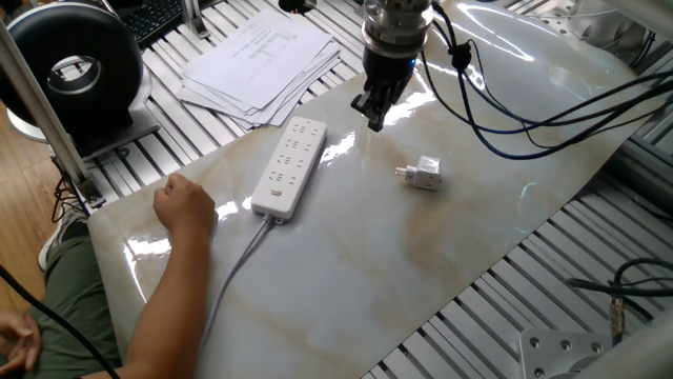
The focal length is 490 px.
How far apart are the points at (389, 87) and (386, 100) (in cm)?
2.8
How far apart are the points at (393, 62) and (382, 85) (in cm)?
5.3
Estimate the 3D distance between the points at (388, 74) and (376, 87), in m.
0.031
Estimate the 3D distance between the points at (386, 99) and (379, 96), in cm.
1.7
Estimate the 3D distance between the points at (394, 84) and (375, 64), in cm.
6.9
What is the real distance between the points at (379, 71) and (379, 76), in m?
0.008
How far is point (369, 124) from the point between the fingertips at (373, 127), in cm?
1.7
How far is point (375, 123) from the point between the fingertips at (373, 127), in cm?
2.1
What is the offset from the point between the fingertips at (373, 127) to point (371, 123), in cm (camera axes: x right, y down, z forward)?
-0.5, -0.4, -2.3
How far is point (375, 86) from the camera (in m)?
0.688
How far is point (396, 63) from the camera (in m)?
0.654
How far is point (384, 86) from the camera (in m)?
0.704
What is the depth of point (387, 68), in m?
0.660
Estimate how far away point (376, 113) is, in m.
0.752
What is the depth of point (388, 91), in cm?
70.7
